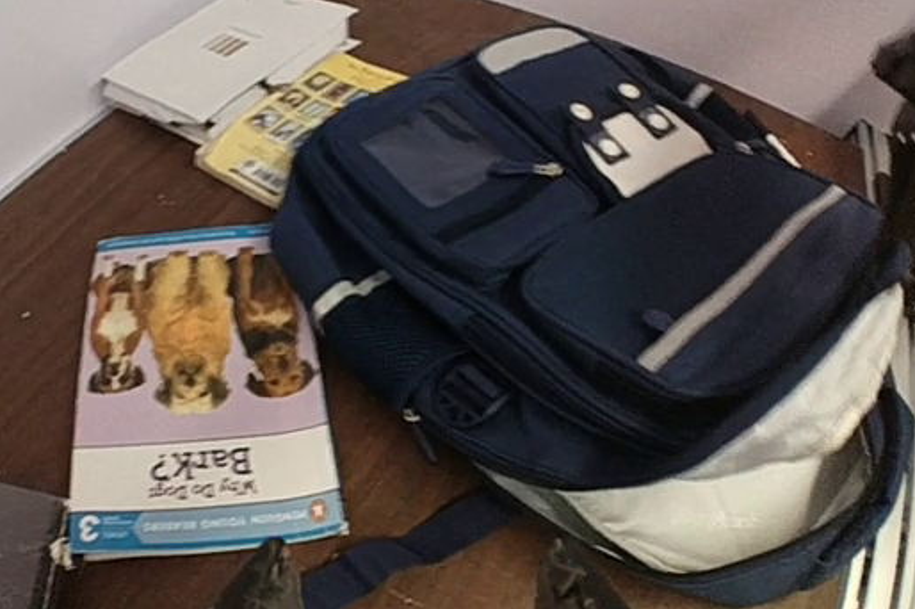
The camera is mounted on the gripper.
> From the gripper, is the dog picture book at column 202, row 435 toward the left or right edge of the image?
Left.
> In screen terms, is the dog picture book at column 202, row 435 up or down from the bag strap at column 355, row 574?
Up.
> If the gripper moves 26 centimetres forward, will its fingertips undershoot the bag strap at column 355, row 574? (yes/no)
No.
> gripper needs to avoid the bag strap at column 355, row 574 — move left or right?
Right.
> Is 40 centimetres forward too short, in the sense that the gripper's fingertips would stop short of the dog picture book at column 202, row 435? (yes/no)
No.
